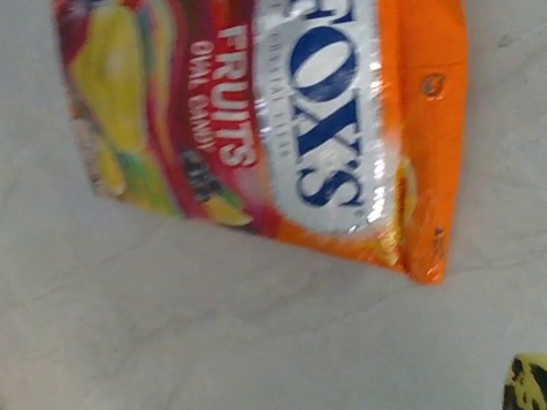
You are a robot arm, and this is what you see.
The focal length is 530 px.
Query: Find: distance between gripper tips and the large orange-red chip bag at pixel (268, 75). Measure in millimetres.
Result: approximately 89 mm
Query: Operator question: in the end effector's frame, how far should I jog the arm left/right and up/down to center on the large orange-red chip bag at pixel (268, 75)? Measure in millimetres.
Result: right by 8 mm; up by 34 mm
